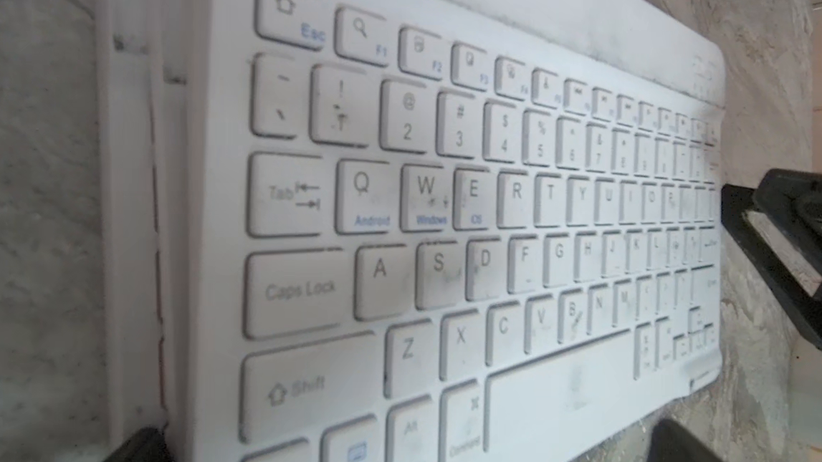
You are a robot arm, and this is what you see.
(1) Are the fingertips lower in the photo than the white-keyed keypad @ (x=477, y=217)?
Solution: yes
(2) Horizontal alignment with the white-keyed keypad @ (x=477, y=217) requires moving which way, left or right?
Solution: right
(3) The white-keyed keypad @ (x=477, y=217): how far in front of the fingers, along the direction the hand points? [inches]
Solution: roughly 1.8 inches
